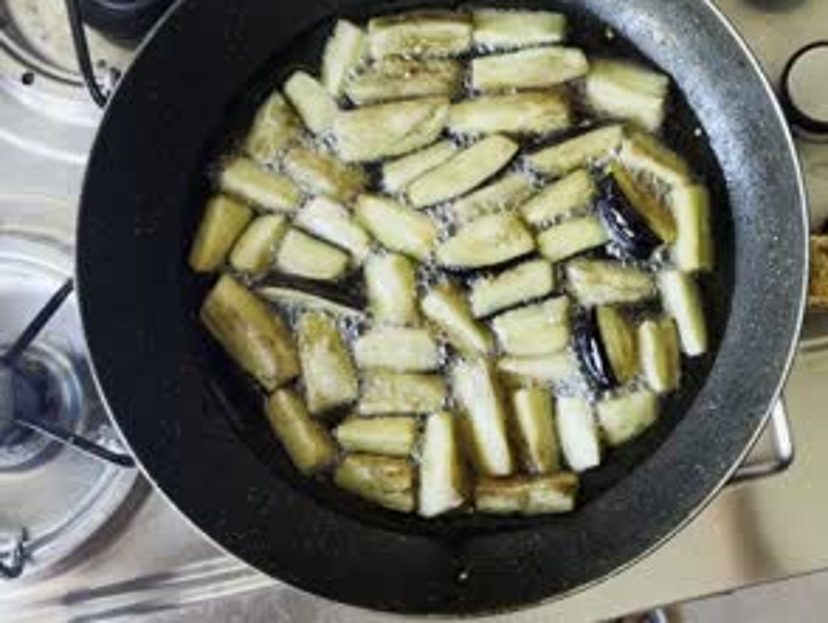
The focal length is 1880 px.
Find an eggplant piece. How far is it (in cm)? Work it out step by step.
Location: (513, 114)
Edge pixels: (449, 119), (570, 111)
Size in the image = √((570 − 449)² + (119 − 111)²) = 121 px
Actual size ≈ 5.2 cm
Depth = focal length × actual size ÷ size in the image = 1880 × 5.2 ÷ 121 = 80.8 cm
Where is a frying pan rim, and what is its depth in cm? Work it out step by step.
Location: (744, 54)
Edge pixels: (164, 15), (795, 342)
Size in the image = √((795 − 164)² + (342 − 15)²) = 711 px
Actual size ≈ 28.7 cm
Depth = focal length × actual size ÷ size in the image = 1880 × 28.7 ÷ 711 = 75.9 cm
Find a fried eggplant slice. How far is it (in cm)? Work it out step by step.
Location: (252, 334)
Edge pixels: (212, 288), (291, 379)
Size in the image = √((291 − 212)² + (379 − 288)²) = 121 px
Actual size ≈ 5.0 cm
Depth = focal length × actual size ÷ size in the image = 1880 × 5.0 ÷ 121 = 77.7 cm
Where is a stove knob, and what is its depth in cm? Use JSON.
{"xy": [826, 91], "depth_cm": 82.2}
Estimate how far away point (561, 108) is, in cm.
80.2
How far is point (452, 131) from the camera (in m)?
0.807
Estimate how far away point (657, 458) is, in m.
0.798
